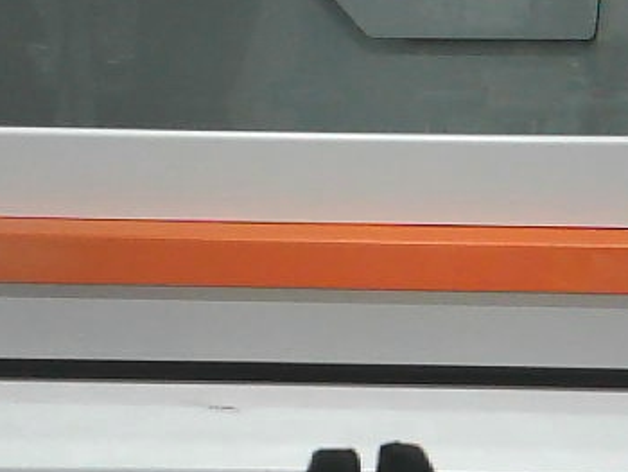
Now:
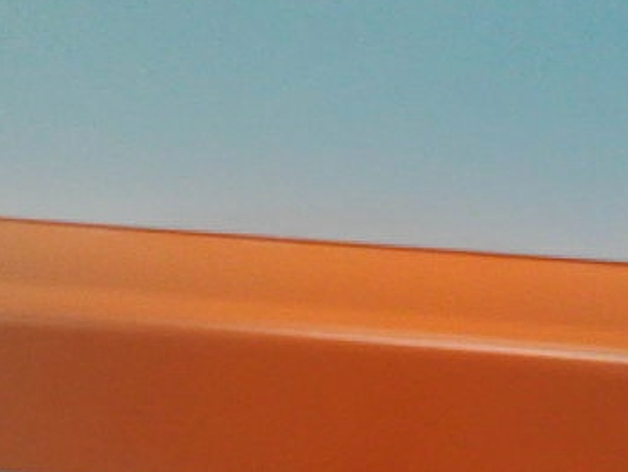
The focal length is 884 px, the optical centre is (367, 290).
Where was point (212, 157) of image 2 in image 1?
[220, 186]
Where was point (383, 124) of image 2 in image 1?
[270, 174]
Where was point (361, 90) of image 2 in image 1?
[264, 165]
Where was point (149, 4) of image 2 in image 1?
[204, 143]
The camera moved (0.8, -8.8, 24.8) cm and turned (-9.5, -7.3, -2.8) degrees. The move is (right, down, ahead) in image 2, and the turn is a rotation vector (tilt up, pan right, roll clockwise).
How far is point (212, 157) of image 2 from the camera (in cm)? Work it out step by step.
Match in image 1: (220, 186)
Lens distortion: small
Corrected for the turn = (220, 186) rotated by (9.5, 7.3, 2.8) degrees = (340, 31)
Disparity in x = 340 − 212 = 128 px
Pixels from centre = 340 − 367 = -27 px
Depth = (focal length × move right − pixels from centre × move ahead) / disparity = (884 × 0.8 − (-27) × 24.8) / 128 = (707.2 − (-669.6)) / 128 = 1376.8 / 128 = 10.8 cm
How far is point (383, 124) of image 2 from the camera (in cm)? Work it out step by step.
Match in image 1: (270, 174)
Lens distortion: small
Corrected for the turn = (270, 174) rotated by (9.5, 7.3, 2.8) degrees = (391, 19)
Disparity in y = 19 − 124 = -105 px
Pixels from centre = 19 − 290 = -271 px
Depth = (focal length × move down − pixels from centre × move ahead) / disparity = (884 × (-8.8) − (-271) × 24.8) / (-105) = (-7779.2 − (-6720.8)) / (-105) = -1058.4 / (-105) = 10.1 cm
